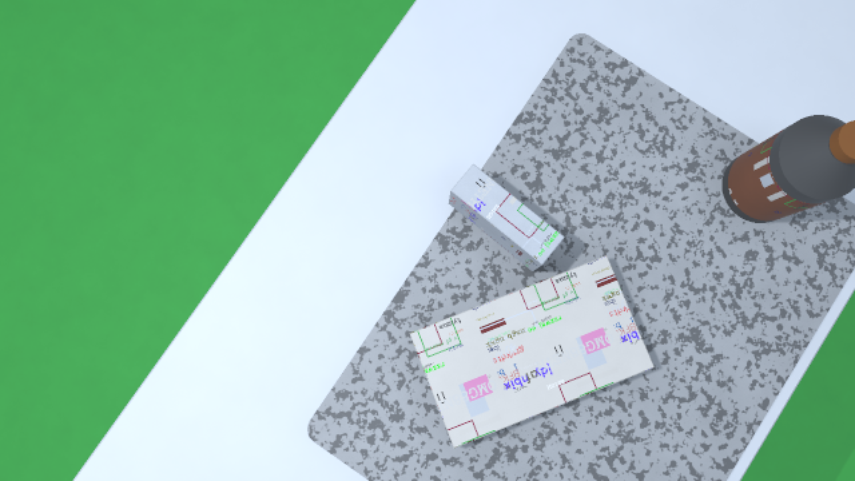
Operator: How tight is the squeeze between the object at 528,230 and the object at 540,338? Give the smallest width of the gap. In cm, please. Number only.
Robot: 1.2
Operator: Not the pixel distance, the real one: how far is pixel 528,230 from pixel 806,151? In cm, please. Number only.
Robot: 22.6
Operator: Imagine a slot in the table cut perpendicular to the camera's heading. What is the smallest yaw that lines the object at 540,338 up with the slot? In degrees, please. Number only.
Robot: 21
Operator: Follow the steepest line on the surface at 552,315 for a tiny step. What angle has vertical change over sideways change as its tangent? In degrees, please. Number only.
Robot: 0
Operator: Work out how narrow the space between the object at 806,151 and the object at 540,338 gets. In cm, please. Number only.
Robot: 13.3
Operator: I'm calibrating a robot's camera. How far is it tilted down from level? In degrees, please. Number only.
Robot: 82
